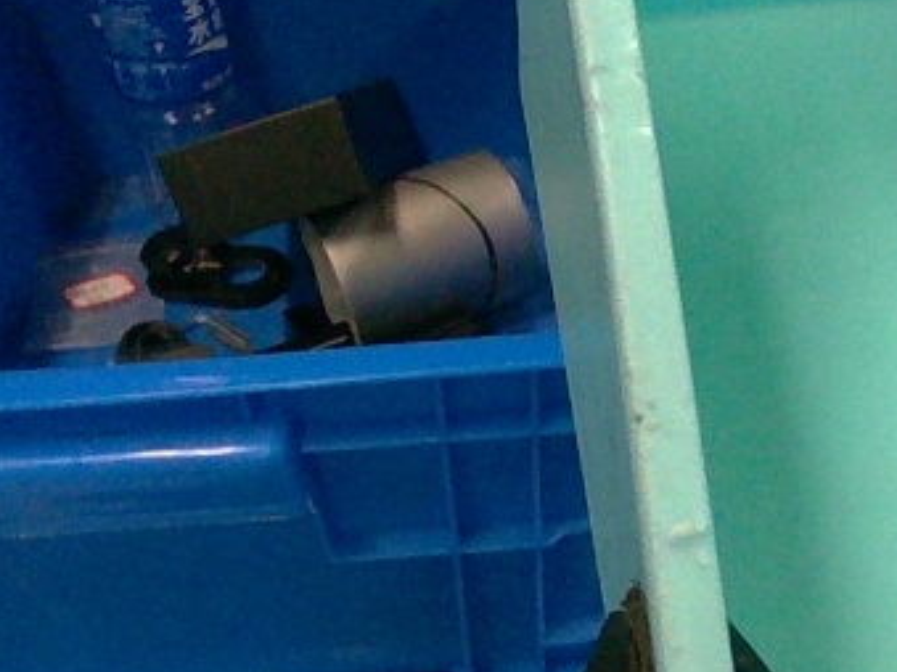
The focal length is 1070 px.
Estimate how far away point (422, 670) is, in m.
0.374
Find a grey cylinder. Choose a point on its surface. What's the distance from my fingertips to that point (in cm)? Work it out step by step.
Where the fingertips would meet: pixel (663, 652), depth: about 10.0 cm
Grey cylinder: pixel (429, 252), depth: about 48.1 cm
Forward = object depth - fingertip depth = 48.1 - 10.0 = 38.1 cm
Right of the fingertips: about -7.2 cm
Down from the fingertips: about -9.4 cm
Distance = sqrt(forward^2 + right^2 + down^2) = sqrt(38.1^2 + (-7.2)^2 + (-9.4)^2) = 39.9 cm
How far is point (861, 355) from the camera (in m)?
0.167
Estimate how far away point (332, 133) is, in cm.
46.8
